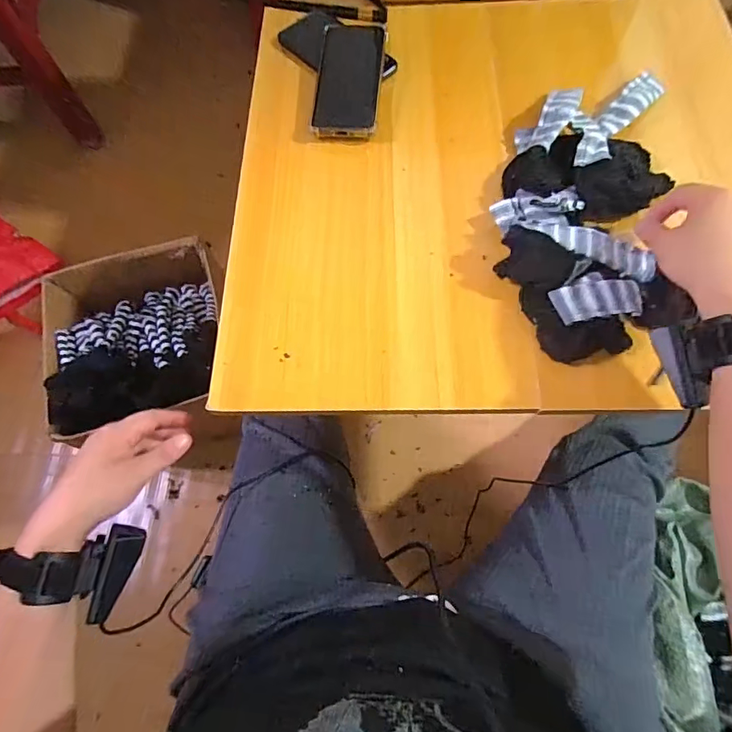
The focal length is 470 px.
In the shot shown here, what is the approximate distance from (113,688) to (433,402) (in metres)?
0.749

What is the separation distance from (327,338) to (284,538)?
0.738 feet

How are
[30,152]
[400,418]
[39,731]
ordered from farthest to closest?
[30,152] > [400,418] > [39,731]

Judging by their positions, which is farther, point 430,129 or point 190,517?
point 190,517

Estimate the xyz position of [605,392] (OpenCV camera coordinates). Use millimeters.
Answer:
(211, 23, 417)

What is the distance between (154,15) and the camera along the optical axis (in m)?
1.287

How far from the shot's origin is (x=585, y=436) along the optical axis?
25.96 inches

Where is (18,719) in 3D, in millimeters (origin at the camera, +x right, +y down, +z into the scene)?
(-236, 241, 322)

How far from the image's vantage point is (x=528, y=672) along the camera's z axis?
1.281 feet

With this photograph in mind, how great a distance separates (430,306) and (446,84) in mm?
286

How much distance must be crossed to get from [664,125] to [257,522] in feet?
2.033

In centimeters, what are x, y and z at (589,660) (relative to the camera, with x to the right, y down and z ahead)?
(20.0, 26.3, 42.2)

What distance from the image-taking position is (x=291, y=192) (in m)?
0.506

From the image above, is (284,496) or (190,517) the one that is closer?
(284,496)

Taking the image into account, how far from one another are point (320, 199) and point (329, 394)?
0.716 feet

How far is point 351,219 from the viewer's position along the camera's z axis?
1.634 ft

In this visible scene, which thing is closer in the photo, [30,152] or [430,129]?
[430,129]

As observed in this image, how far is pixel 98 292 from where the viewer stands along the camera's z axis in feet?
2.629

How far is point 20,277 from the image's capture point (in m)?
0.974

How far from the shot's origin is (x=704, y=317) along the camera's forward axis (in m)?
0.340

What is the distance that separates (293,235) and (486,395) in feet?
0.833

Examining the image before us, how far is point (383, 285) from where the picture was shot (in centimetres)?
47.1

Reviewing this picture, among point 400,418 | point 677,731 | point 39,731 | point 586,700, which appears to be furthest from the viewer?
point 400,418
